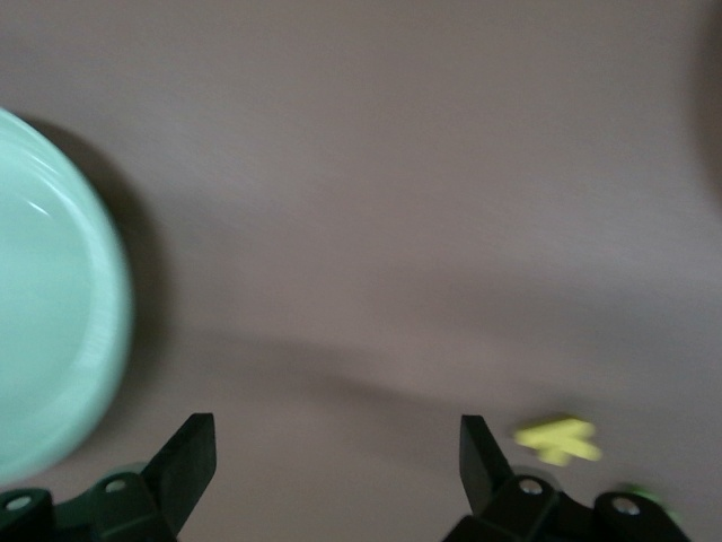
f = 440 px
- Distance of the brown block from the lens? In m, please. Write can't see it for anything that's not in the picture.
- can't see it
- Locate a yellow letter with one point. Write can't see it for anything that's not in the picture.
- (557, 439)
